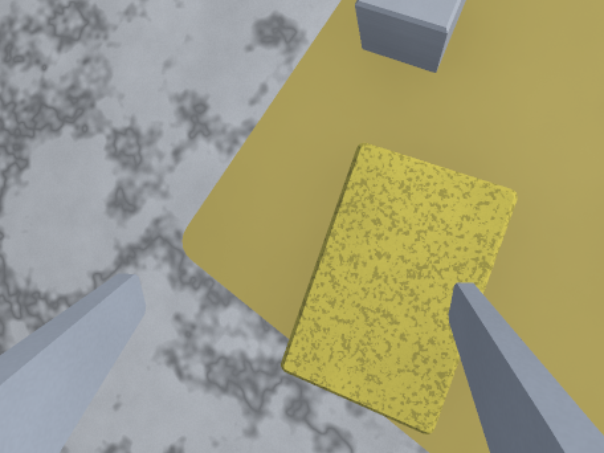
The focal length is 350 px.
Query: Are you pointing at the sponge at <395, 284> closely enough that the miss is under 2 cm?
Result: no
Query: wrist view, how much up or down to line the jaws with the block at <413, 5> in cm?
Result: up by 7.1 cm
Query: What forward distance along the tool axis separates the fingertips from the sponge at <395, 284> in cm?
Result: 4.8 cm
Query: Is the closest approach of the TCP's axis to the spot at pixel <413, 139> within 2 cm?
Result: no
